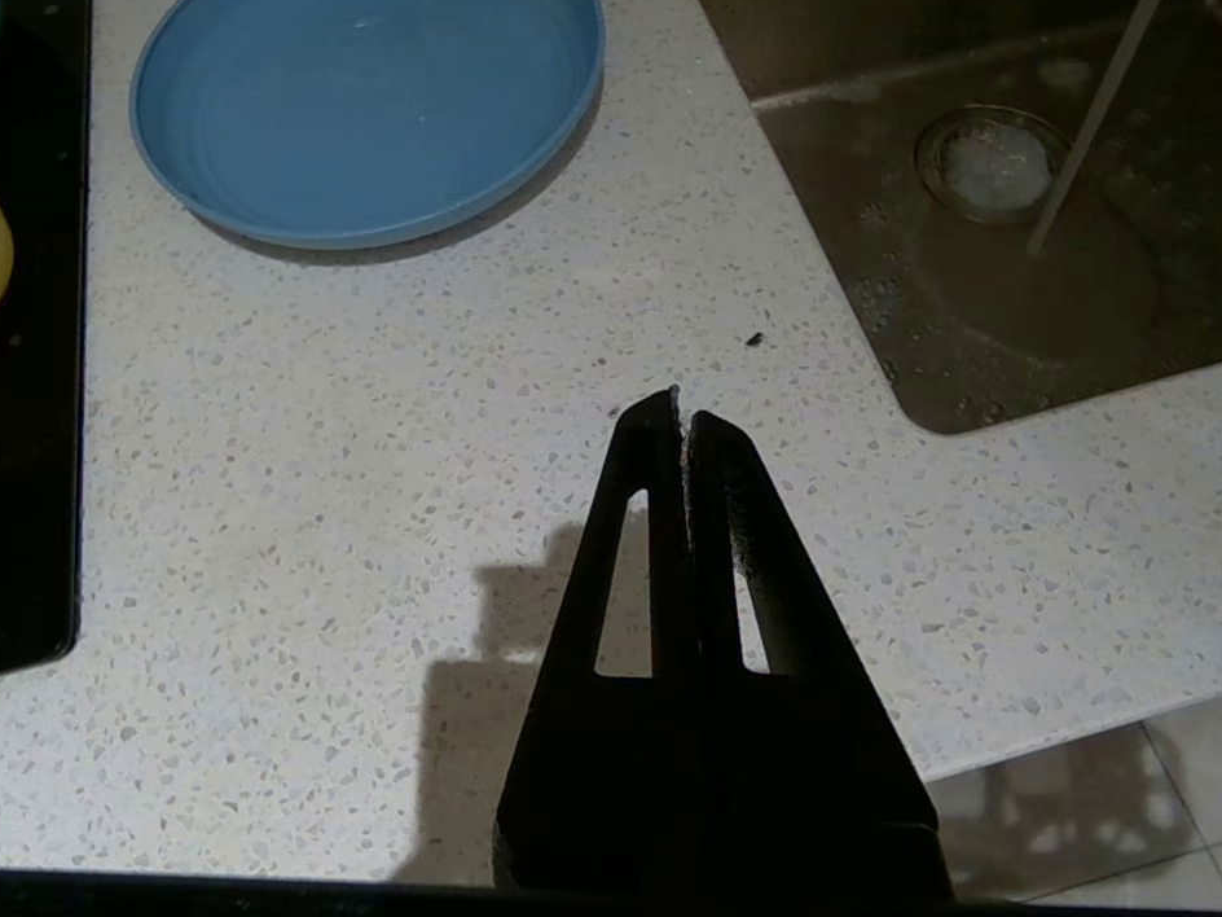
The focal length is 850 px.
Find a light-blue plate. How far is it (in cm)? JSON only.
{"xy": [364, 100], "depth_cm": 37.6}
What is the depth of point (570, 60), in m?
0.365
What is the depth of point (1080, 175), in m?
0.640
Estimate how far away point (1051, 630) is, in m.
0.260
